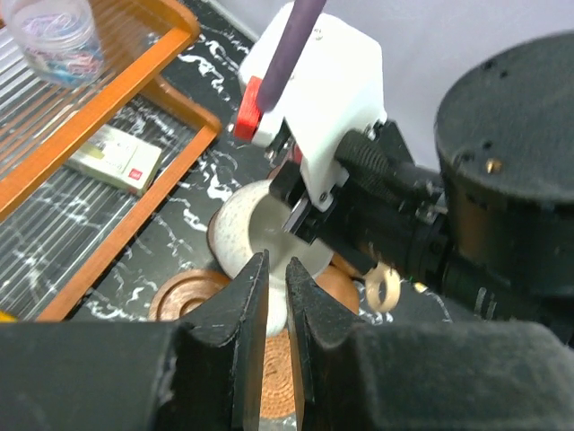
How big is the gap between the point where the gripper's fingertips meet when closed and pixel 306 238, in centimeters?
3.7

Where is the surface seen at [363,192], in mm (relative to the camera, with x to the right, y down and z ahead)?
(42, -13, 176)

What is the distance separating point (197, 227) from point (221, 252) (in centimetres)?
17.7

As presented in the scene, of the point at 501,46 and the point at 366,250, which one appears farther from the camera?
the point at 501,46

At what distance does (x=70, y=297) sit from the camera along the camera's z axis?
14.15 inches

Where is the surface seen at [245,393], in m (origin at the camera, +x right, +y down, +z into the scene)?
(-0.007, 0.036, 0.072)

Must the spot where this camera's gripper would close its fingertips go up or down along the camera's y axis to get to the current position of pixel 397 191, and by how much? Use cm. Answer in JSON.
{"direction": "up", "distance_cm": 3.1}

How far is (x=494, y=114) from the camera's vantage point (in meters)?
0.087

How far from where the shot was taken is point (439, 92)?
500mm

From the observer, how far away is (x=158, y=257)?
41.7cm

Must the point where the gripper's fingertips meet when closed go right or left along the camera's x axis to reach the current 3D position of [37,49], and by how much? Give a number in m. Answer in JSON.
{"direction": "left", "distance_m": 0.179}

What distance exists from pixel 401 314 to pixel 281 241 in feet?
0.792

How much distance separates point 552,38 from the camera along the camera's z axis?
0.293 ft

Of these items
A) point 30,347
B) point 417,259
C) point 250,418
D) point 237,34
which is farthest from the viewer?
point 237,34

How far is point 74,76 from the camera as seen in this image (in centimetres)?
28.7

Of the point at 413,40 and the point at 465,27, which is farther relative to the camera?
the point at 413,40

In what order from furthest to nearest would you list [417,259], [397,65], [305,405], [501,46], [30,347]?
[397,65] → [501,46] → [417,259] → [305,405] → [30,347]

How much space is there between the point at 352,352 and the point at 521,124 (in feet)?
0.256

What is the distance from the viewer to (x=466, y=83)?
96 millimetres

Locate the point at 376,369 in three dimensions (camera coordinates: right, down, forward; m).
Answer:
(0.009, 0.014, 0.031)

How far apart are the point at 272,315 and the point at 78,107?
0.780 ft

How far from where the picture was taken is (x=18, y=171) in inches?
10.25

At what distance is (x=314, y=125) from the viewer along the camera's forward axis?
0.135 m

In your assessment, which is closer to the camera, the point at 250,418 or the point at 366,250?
the point at 250,418

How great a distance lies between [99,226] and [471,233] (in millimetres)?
410

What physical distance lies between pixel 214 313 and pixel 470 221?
0.076m

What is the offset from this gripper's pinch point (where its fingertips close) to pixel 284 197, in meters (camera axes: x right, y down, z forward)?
(0.004, -0.030, 0.033)
